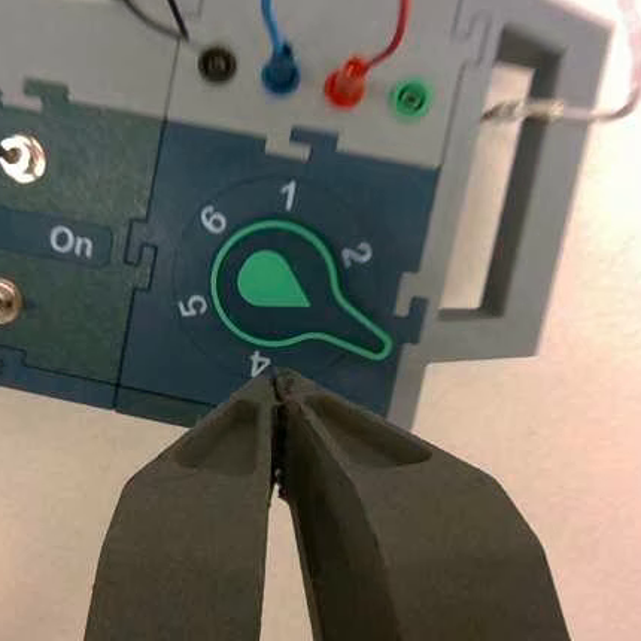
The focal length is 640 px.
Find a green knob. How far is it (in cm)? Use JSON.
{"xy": [273, 285], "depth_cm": 21.0}
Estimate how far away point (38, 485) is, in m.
0.339
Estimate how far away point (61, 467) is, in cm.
33.7
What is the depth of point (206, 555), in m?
0.070
